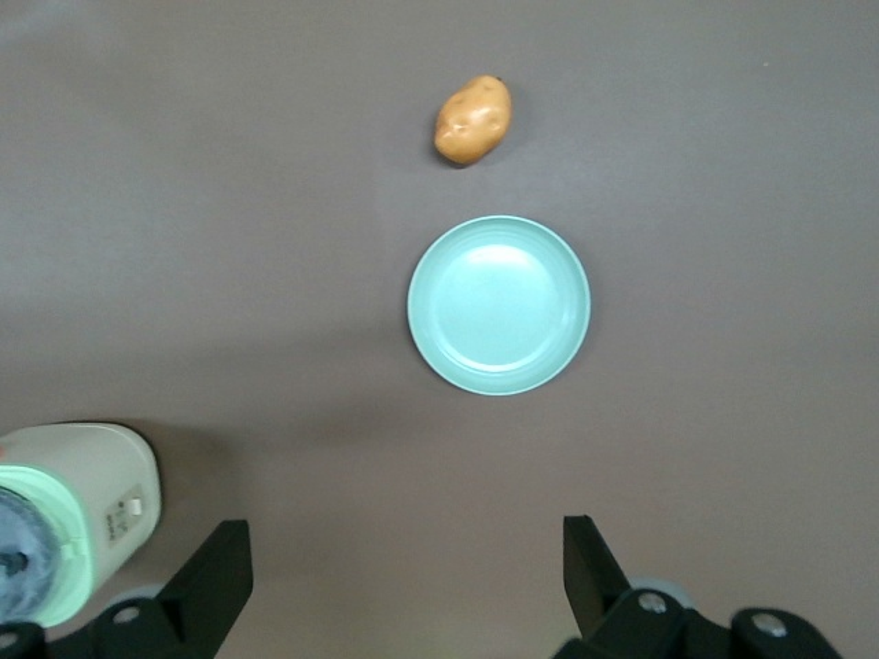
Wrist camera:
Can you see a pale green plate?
yes

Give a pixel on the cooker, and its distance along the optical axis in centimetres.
x=69, y=527, 47.4 cm

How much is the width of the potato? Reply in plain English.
The potato is roughly 9.1 cm across.

